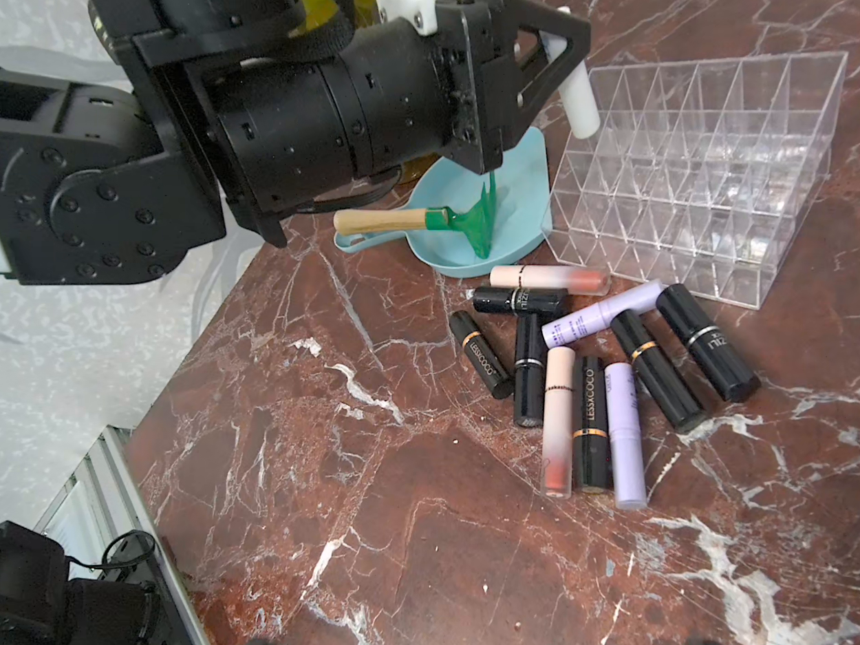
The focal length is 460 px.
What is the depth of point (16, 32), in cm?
45.9
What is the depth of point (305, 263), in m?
0.544
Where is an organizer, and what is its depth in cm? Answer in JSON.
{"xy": [683, 195], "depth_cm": 30.2}
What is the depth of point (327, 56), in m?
0.206
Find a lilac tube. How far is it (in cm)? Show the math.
Pixel: (587, 322)
Endpoints: (545, 339), (662, 290)
Apparent size = √((662 − 545)² + (339 − 290)²) = 127 px
Real size ≈ 8.0 cm
Distance = focal length × real size ÷ apparent size = 460 × 8.0 ÷ 127 = 29.0 cm
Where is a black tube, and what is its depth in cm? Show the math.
Pixel: (665, 385)
Endpoints: (616, 316), (695, 427)
Apparent size = √((695 − 616)² + (427 − 316)²) = 136 px
Real size ≈ 8.1 cm
Distance = focal length × real size ÷ apparent size = 460 × 8.1 ÷ 136 = 27.4 cm
